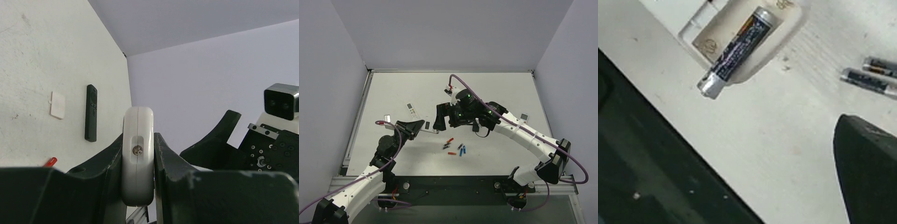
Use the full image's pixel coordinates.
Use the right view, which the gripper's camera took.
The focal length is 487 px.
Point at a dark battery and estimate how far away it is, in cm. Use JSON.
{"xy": [737, 51], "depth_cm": 19.6}
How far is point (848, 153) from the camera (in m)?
0.134
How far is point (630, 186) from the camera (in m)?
0.476
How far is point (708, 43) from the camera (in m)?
0.207
